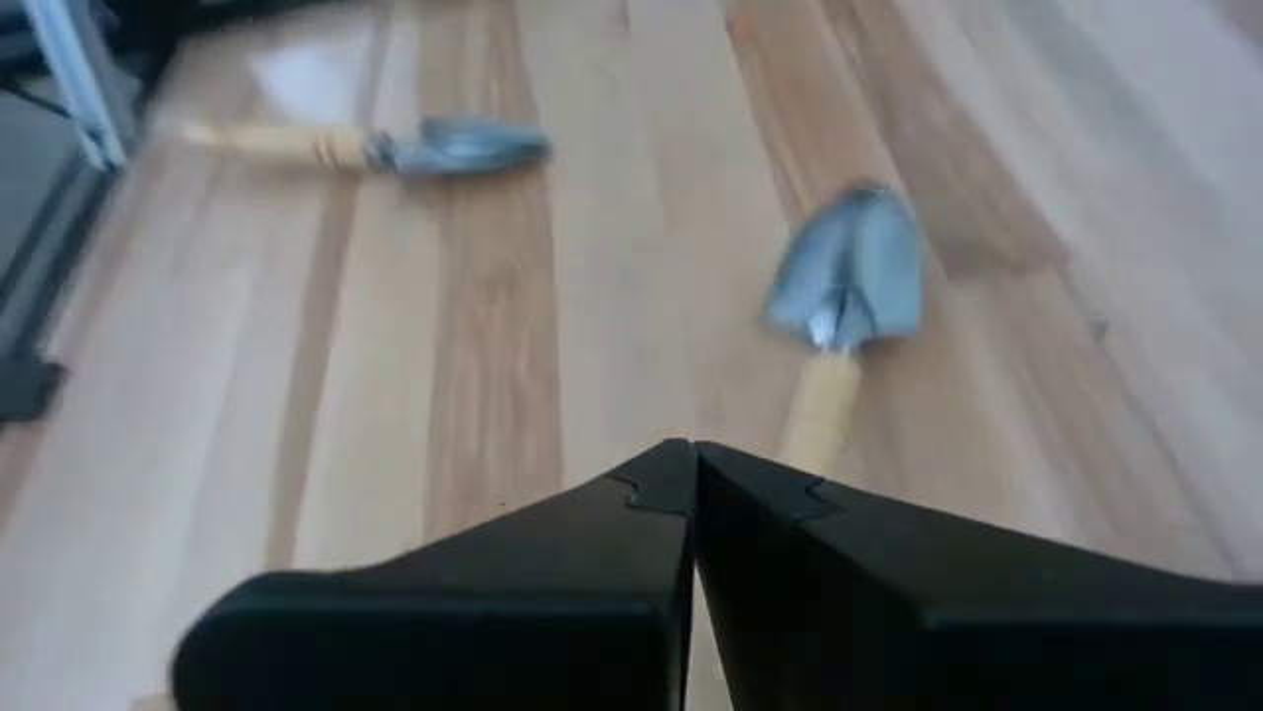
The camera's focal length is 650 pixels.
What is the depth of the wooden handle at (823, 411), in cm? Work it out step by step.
Physical size ≈ 1.6 cm
Edge pixels: (794, 403), (849, 419)
Size in the image = √((849 − 794)² + (419 − 403)²) = 57 px
Depth = focal length × physical size ÷ size in the image = 650 × 1.6 ÷ 57 = 18.2 cm
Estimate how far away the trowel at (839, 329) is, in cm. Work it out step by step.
Physical size ≈ 4.0 cm
Edge pixels: (783, 328), (915, 331)
Size in the image = √((915 − 783)² + (331 − 328)²) = 132 px
Depth = focal length × physical size ÷ size in the image = 650 × 4.0 ÷ 132 = 19.7 cm
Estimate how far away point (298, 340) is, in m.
0.249
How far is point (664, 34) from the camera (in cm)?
30.3
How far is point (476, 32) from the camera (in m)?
0.337
